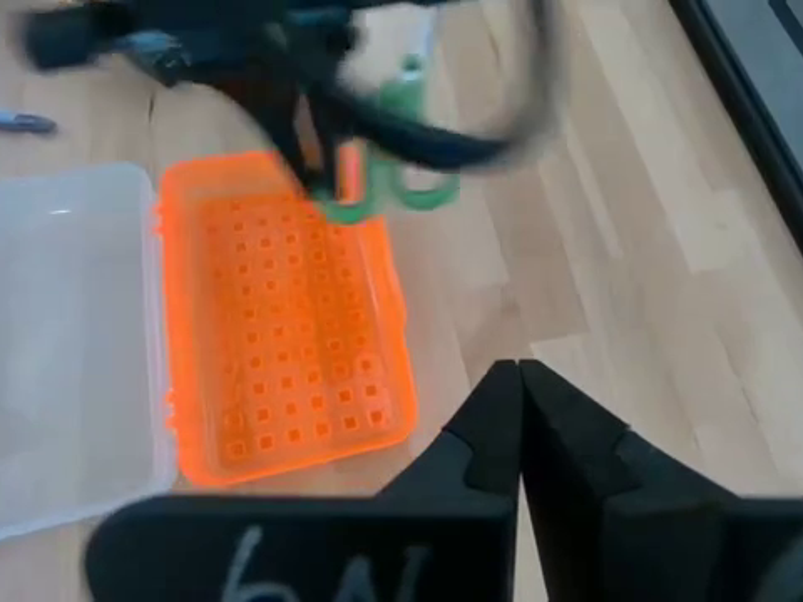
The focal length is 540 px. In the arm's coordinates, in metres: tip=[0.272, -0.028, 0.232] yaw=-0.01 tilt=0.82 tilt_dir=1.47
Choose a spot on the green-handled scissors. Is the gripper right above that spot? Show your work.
Green-handled scissors: pixel (387, 174)
Going straight down, the gripper lands at: (436, 510)
Gap right in the picture ≈ -0.036 m
Gap up in the picture ≈ 0.146 m
Picture right, in the arm's axes = (cos(yaw), sin(yaw)) = (cos(-0.01), sin(-0.01)) = (1.000, -0.010)
Picture up, in the arm's axes = (-sin(yaw), cos(yaw)) = (0.010, 1.000)
Move = gap right · picture right + gap up · picture up = -0.036 · (1.000, -0.010) + 0.146 · (0.010, 1.000) = (-0.035, 0.146) m
Goal = tip + move = (0.272, -0.028) + (-0.035, 0.146) = (0.237, 0.118) m
Length of the move = √((-0.035)² + 0.146²) = 0.150 m
Lined up (within 0.02 m)? 0.150 ≥ 0.02, so no
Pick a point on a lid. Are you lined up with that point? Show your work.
Lid: pixel (46, 377)
Going straight down, the gripper lands at: (436, 510)
Gap right in the picture ≈ -0.242 m
Gap up in the picture ≈ 0.071 m
Picture right, in the arm's axes = (cos(yaw), sin(yaw)) = (cos(-0.01), sin(-0.01)) = (1.000, -0.010)
Picture up, in the arm's axes = (-sin(yaw), cos(yaw)) = (0.010, 1.000)
Move = gap right · picture right + gap up · picture up = -0.242 · (1.000, -0.010) + 0.071 · (0.010, 1.000) = (-0.241, 0.073) m
Goal = tip + move = (0.272, -0.028) + (-0.241, 0.073) = (0.031, 0.045) m
Length of the move = √((-0.241)² + 0.073²) = 0.252 m
Lined up (within 0.02 m)? 0.252 ≥ 0.02, so no
